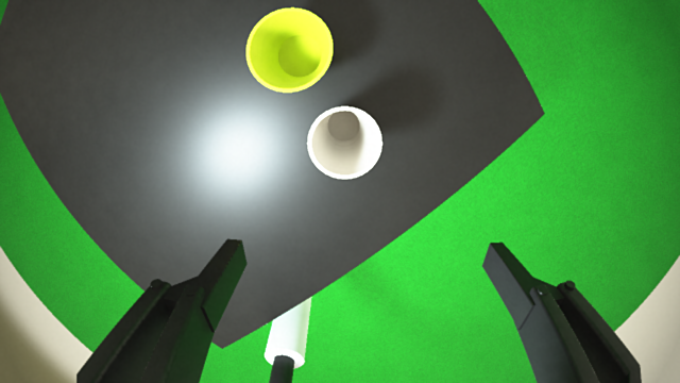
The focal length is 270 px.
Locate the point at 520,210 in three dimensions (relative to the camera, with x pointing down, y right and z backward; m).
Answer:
(0.097, 0.940, -1.190)

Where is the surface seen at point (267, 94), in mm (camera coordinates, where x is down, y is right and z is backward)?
(-124, -93, -320)

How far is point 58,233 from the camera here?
130.7cm

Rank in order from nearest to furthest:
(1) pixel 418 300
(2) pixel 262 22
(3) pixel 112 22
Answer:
1. (2) pixel 262 22
2. (3) pixel 112 22
3. (1) pixel 418 300

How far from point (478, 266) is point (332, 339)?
3.328ft

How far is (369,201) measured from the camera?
1.241ft

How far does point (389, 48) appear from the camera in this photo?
29.6 centimetres

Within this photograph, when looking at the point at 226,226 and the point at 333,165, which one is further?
the point at 226,226

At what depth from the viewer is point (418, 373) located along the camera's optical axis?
178.9cm

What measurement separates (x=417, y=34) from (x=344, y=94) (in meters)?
0.121

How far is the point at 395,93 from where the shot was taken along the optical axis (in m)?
0.319

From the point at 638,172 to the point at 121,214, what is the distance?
2678 millimetres

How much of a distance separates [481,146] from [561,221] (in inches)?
56.99

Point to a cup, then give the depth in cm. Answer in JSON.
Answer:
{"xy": [344, 143], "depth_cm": 33.3}

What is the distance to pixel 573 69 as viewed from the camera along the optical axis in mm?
887

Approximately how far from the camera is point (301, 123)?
33.5 centimetres

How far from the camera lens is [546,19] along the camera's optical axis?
80.6 centimetres

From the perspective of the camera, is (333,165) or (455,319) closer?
(333,165)
